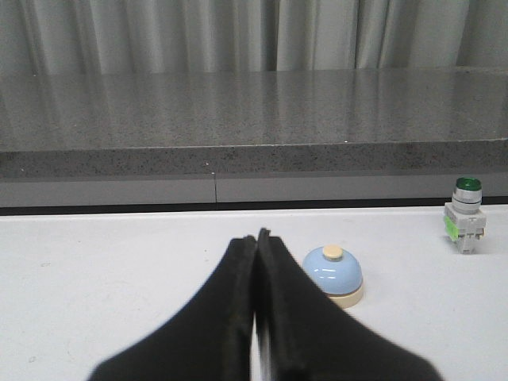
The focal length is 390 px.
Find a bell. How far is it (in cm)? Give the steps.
Position in the image: (335, 274)
Endpoints: (315, 249), (360, 297)
Span in pixels = √((360 − 315)² + (297 − 249)²) = 66 px
True span ≈ 6.2 cm
Depth = focal length × true span / span in pixels = 390 × 6.2 / 66 = 36.6 cm
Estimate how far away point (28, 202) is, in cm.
54.9
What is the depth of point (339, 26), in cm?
103.7
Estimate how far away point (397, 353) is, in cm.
6.2
